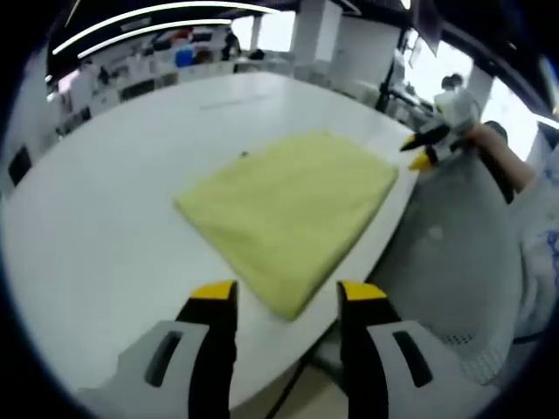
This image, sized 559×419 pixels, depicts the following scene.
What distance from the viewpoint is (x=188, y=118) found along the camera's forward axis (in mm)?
422

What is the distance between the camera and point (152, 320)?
0.403 ft

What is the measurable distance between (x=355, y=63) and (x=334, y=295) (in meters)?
5.174

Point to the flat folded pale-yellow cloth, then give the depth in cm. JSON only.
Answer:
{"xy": [293, 214], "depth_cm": 23.5}

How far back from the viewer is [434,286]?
190 mm

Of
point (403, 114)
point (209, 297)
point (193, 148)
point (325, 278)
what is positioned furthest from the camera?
point (403, 114)

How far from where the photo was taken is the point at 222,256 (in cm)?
19.0

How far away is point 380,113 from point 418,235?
0.726 m

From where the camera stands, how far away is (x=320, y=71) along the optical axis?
310.1 centimetres

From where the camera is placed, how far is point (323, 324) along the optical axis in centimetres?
15.4

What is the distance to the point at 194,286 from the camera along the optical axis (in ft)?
0.528

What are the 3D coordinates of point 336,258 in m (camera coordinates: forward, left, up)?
(0.204, -0.059, -0.062)

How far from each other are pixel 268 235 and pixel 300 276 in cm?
5.9

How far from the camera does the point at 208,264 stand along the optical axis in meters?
0.181

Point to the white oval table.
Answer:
(105, 218)

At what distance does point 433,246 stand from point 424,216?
7.0cm

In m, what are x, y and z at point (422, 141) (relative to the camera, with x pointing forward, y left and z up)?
(0.308, -0.298, 0.139)

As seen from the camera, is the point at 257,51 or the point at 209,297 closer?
the point at 209,297

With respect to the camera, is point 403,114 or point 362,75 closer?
point 403,114
